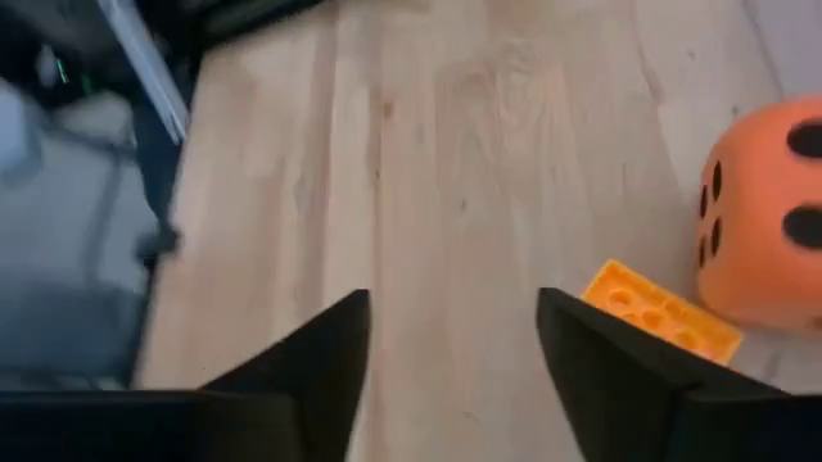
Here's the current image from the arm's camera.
need the TCP aimed at the orange die, camera frame up or down? Answer: up
In gripper coordinates, how is the yellow block offset from the fingertips? Answer: right by 10.9 centimeters, down by 4.9 centimeters, forward by 7.5 centimeters
In the direction the gripper is pointing, how far off is the orange die? Answer: 4.1 centimeters
does the tool need to go right to center on the orange die
(yes/no) Answer: yes
